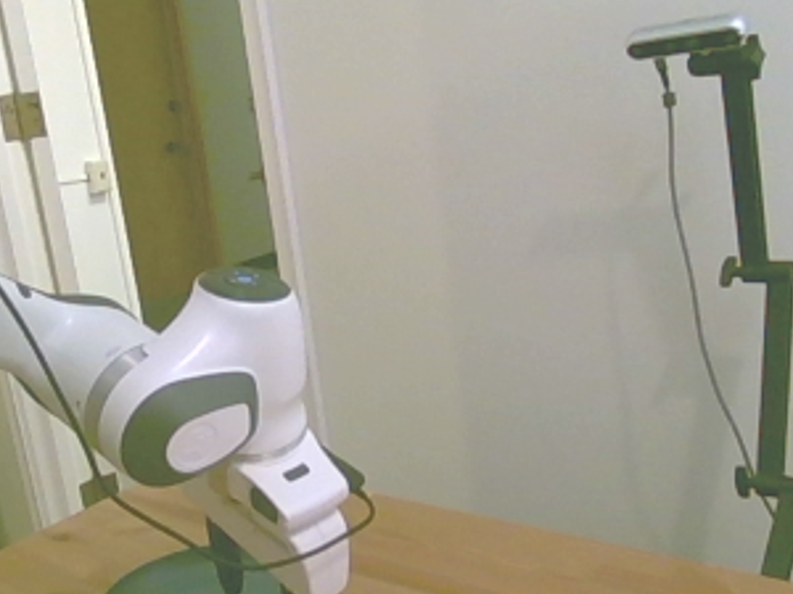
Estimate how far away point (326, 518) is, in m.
0.803
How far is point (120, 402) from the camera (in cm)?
70.3
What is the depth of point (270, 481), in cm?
79.0
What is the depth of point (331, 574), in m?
0.809
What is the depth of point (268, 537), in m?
0.837
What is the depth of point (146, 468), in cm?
70.6
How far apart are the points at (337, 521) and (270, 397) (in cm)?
11.6
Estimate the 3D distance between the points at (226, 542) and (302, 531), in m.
0.158
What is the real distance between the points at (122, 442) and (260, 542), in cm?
19.8
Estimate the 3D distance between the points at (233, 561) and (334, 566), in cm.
16.6
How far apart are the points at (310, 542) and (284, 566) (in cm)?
5.5
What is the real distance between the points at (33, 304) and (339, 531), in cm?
28.6
